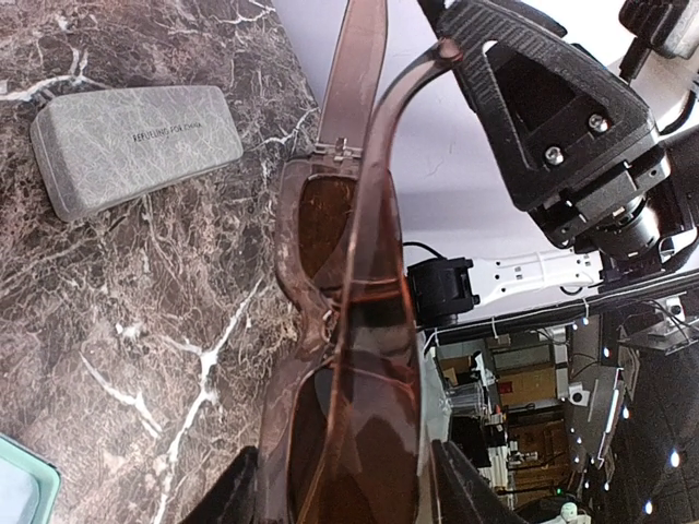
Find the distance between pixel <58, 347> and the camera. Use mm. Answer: around 155 mm
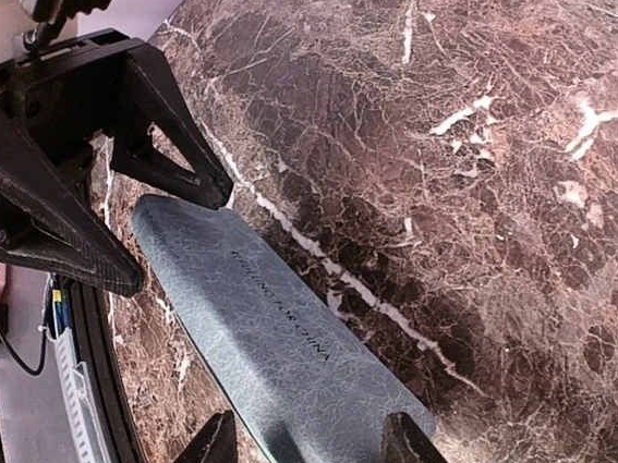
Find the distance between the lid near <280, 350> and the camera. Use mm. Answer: around 119 mm
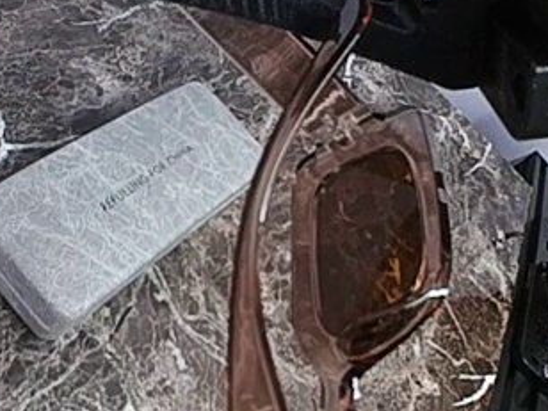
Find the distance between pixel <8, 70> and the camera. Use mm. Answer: around 311 mm
